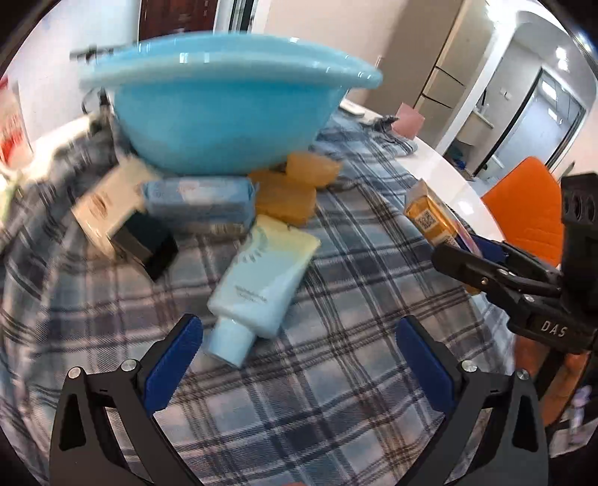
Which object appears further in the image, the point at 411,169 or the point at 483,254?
the point at 411,169

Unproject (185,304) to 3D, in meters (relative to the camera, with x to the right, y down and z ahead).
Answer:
(-0.073, 0.036, 0.134)

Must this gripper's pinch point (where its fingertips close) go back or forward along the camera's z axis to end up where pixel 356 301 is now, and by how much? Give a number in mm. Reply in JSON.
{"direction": "forward", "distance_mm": 34}

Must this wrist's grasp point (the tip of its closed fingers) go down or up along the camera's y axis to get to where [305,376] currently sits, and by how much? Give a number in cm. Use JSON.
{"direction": "down", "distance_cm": 4.3}

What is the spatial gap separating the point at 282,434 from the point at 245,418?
2.4 cm

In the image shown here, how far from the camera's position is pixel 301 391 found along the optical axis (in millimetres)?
120

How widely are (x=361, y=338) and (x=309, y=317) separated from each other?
41 millimetres

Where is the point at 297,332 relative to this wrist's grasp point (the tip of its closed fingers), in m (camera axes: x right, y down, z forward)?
(0.000, 0.018, 0.011)

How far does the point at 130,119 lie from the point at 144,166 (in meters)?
0.044

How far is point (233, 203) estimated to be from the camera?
14.4 centimetres

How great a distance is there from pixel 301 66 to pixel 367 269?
155mm

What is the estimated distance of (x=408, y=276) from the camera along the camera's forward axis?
19.1 centimetres

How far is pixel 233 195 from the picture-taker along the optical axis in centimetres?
14.3

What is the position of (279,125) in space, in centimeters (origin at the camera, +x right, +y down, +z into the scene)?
(-1.3, -9.1, 15.1)

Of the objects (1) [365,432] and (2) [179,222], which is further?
(2) [179,222]

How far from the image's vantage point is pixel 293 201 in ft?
0.607

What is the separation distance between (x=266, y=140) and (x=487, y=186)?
3.643 metres

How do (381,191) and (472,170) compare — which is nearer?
(381,191)

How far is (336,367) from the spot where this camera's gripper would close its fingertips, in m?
0.048

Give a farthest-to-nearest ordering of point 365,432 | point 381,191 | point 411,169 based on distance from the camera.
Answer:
point 411,169 → point 381,191 → point 365,432

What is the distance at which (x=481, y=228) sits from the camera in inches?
11.29

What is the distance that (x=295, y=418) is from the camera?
109mm

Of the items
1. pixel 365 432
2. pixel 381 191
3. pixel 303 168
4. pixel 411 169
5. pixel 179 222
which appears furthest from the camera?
pixel 411 169

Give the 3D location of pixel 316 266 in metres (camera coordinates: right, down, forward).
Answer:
(0.014, 0.013, 0.174)

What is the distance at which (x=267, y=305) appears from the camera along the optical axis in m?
0.130

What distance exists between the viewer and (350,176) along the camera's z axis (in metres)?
0.241

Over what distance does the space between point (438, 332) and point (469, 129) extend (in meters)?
2.694
